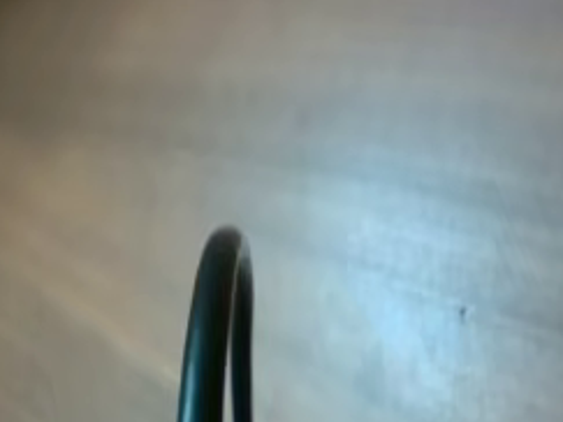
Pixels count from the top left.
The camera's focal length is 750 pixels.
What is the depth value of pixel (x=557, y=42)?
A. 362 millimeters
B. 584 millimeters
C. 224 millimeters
A. 362 millimeters
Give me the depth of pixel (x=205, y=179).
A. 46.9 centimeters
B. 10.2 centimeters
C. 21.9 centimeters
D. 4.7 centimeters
A. 46.9 centimeters
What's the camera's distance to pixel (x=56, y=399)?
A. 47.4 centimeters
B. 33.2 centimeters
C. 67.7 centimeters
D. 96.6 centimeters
A. 47.4 centimeters
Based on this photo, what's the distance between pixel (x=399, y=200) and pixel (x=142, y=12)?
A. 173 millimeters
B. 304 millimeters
B. 304 millimeters
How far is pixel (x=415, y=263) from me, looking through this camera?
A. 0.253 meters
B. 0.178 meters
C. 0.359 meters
C. 0.359 meters
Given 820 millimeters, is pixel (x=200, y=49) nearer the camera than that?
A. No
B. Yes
B. Yes
